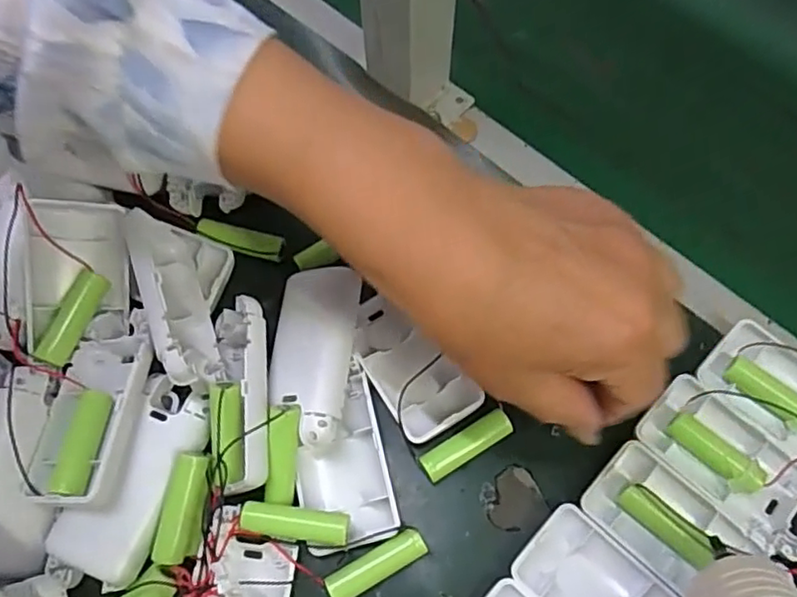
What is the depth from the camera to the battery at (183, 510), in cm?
28.4
